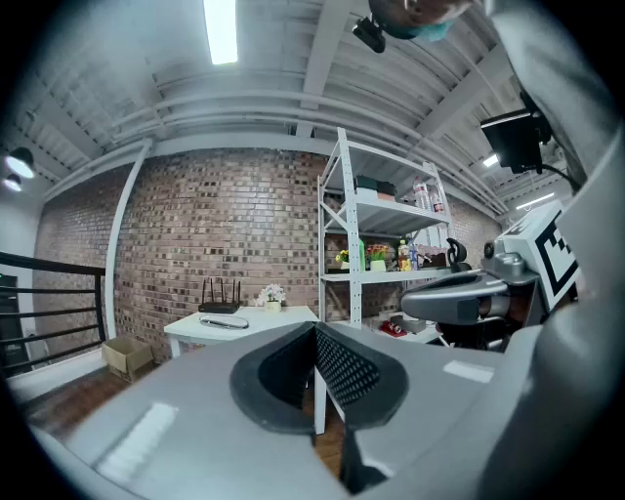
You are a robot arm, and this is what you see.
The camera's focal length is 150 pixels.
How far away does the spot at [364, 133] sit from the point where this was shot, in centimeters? 146.9 cm, roughly.
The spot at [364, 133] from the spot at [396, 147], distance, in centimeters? I get 49.3 cm.
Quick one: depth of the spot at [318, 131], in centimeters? I'd estimate 155.6 cm.
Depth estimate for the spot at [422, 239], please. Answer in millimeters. Depth: 1373 mm.
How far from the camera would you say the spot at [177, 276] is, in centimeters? Depth: 99.8 cm.
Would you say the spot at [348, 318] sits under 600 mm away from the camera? nope
